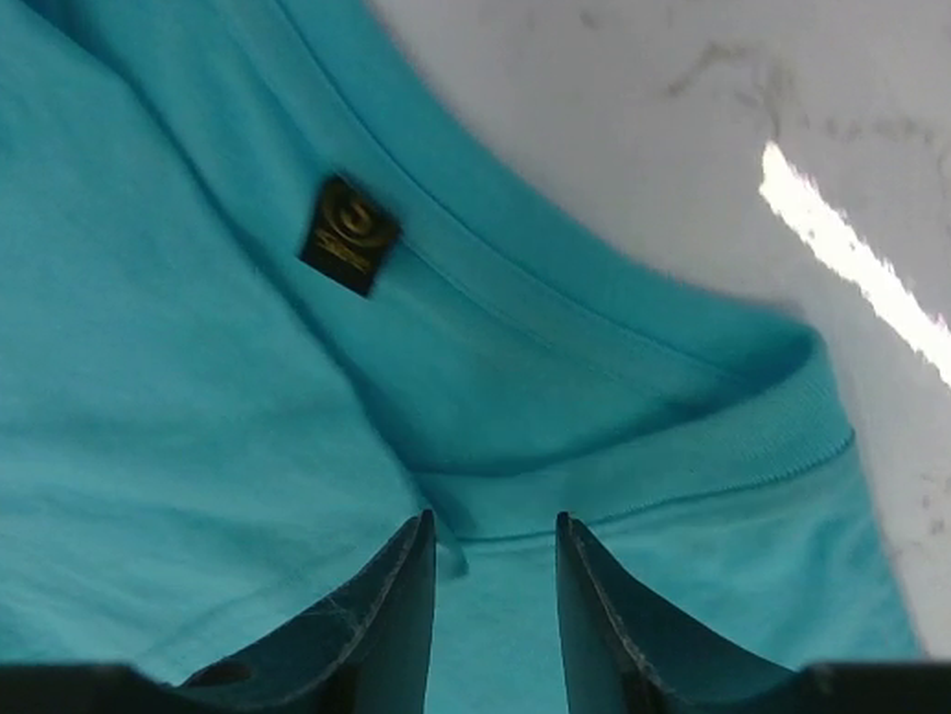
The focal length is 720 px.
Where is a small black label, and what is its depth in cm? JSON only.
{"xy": [352, 236], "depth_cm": 13.1}
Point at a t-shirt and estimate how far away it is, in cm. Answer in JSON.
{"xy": [177, 431], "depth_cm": 16.6}
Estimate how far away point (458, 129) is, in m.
0.126
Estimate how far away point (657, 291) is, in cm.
13.3
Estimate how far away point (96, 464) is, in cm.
17.6
